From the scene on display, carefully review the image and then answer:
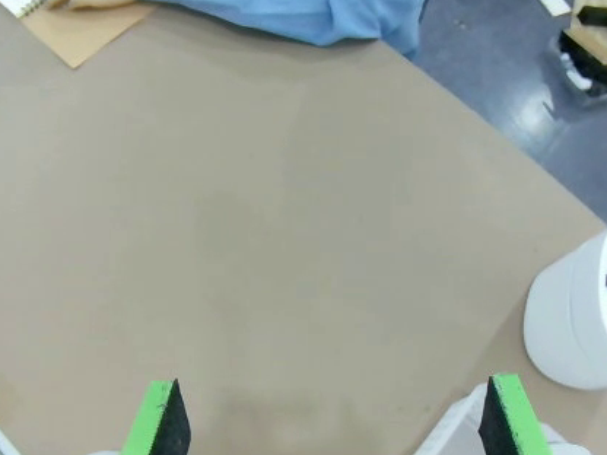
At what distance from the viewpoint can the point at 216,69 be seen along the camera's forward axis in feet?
1.894

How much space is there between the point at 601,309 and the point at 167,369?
37.5 cm

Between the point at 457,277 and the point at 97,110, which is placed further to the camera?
the point at 97,110

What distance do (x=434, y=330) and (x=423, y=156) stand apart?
0.188 meters

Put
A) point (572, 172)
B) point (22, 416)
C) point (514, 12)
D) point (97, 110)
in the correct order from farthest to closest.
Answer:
point (514, 12) > point (572, 172) > point (97, 110) > point (22, 416)

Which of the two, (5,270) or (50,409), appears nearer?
(50,409)

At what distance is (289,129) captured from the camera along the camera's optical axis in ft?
1.825

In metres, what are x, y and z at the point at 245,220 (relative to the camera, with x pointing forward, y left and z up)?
(0.515, 0.056, 0.006)

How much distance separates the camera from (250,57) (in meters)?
0.587

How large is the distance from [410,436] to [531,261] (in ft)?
0.737

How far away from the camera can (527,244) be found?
531 millimetres

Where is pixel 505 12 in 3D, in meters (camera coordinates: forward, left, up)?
(1.876, -0.784, 0.859)

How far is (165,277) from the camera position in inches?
19.21

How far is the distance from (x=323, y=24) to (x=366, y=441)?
1.428 feet

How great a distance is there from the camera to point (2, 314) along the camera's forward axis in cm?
46.0

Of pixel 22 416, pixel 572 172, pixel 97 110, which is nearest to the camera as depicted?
pixel 22 416

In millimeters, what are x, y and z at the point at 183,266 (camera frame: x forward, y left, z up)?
(493, 114, -36)

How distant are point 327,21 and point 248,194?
0.215 meters

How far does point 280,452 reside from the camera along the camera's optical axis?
0.439m

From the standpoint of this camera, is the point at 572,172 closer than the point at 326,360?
No

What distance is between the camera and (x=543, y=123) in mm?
1689

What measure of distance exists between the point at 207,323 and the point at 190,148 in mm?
183

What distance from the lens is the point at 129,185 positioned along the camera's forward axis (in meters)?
0.518
